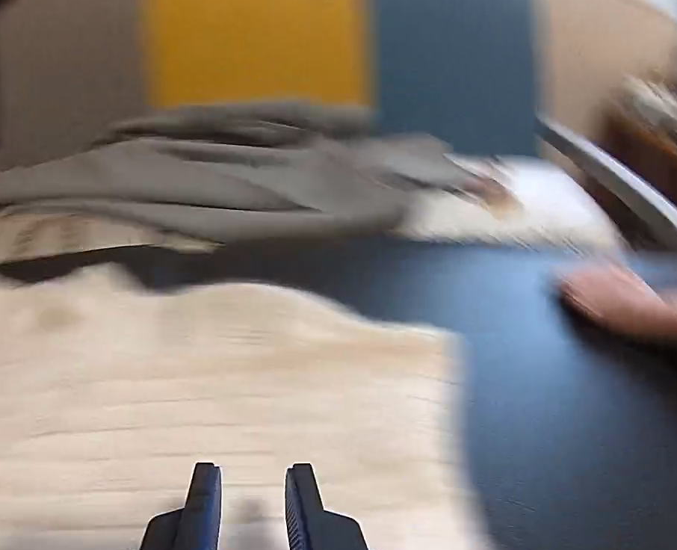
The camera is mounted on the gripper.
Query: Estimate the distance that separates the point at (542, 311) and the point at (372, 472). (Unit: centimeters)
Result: Approx. 19.1cm.
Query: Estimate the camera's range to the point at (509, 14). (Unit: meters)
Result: Approx. 0.777m.
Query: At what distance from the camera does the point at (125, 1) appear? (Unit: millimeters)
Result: Approx. 699mm.
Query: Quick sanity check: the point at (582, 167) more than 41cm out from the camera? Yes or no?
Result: Yes.
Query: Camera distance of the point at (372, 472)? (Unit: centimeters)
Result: Approx. 17.3cm.
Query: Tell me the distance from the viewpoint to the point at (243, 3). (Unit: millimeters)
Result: Approx. 726mm.
